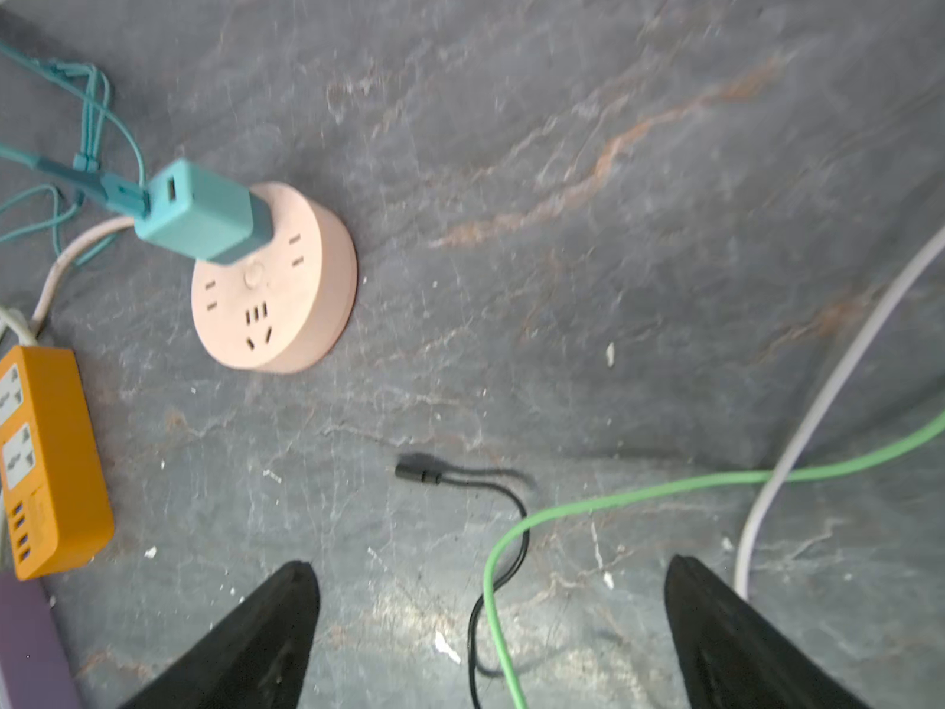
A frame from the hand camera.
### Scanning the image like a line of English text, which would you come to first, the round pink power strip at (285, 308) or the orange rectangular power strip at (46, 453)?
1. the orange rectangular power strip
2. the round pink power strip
1

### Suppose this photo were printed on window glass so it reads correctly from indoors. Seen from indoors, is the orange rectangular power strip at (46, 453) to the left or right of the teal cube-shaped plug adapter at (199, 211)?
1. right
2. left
2

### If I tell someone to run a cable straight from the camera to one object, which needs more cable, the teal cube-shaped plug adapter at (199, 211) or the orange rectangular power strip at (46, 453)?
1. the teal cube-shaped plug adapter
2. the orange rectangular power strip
2

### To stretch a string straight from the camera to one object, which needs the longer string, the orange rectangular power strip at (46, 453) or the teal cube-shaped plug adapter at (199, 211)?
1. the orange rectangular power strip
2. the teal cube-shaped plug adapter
1

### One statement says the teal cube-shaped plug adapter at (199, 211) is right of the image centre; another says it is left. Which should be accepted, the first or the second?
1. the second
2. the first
1

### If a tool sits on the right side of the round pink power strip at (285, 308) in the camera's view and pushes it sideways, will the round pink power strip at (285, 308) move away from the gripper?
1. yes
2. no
1

